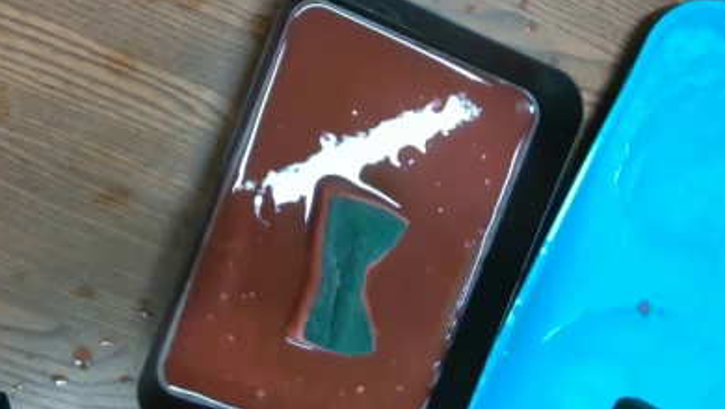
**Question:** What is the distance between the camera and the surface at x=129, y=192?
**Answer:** ~34.4 cm.

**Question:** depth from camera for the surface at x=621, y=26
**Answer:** ~41.0 cm.

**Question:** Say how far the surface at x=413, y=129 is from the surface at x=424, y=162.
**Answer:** ~2.2 cm.

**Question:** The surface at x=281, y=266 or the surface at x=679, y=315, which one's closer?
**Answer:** The surface at x=281, y=266.

